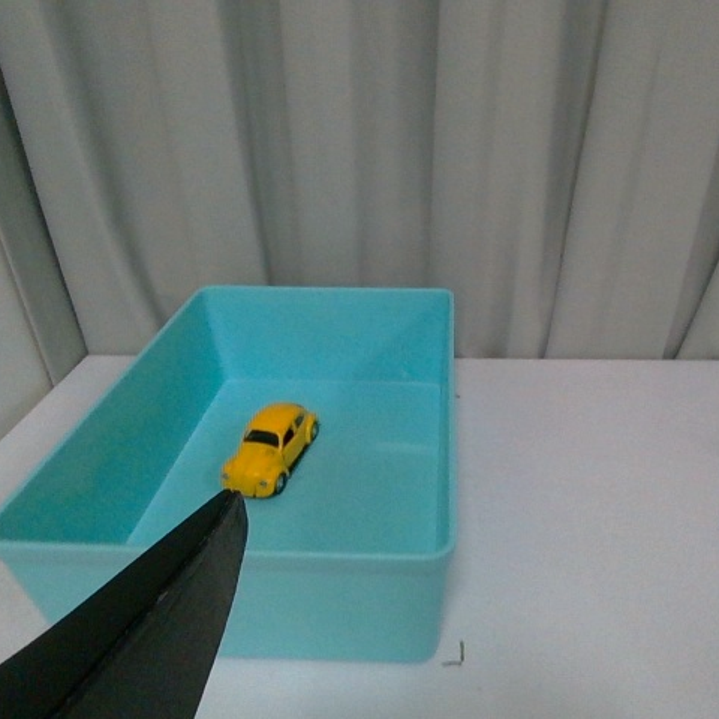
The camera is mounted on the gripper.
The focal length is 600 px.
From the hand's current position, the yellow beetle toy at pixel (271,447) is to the left.
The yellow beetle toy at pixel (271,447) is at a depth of 455 millimetres.
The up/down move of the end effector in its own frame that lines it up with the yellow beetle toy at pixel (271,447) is 210 millimetres down.
